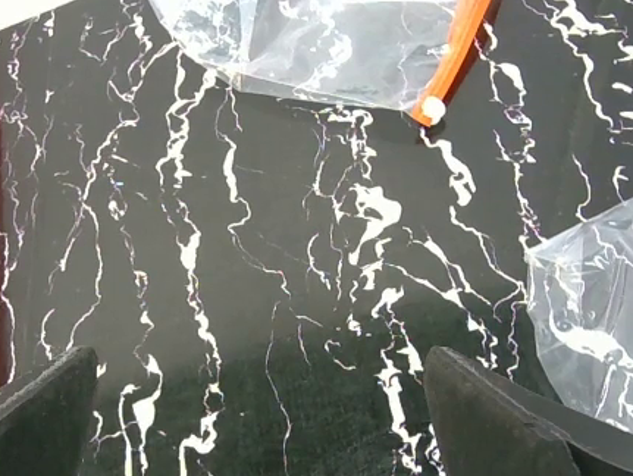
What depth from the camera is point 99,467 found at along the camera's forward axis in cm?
31.4

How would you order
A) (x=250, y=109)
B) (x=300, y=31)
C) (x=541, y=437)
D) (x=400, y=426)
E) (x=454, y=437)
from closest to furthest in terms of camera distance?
(x=541, y=437)
(x=454, y=437)
(x=400, y=426)
(x=250, y=109)
(x=300, y=31)

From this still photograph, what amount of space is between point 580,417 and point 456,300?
22.7cm

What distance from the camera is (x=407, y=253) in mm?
345

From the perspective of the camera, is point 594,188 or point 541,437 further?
point 594,188

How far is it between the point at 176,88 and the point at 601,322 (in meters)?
0.349

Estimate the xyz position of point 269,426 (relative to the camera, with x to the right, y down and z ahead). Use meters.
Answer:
(-0.026, 0.103, 0.306)

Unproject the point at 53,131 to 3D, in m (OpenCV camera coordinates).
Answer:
(-0.224, -0.091, 0.480)

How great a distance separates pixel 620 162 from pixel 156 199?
0.971 ft

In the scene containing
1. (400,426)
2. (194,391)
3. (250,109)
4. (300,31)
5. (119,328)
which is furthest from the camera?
(300,31)

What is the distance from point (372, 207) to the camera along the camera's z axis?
0.367 meters

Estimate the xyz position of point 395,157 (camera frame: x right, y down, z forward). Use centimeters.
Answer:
(5.0, -5.1, 38.3)

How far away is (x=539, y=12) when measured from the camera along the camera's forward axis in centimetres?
42.1

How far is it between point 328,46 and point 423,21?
0.234ft

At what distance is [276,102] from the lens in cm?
43.5

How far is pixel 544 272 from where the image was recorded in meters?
0.317

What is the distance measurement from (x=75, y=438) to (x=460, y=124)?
0.322 m

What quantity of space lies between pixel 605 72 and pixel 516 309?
0.172 meters

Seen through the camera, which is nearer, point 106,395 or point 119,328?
point 106,395

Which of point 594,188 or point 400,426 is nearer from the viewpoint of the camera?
point 400,426

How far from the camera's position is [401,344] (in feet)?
1.035

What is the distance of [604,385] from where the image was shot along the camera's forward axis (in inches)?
11.13

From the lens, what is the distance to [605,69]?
0.383m
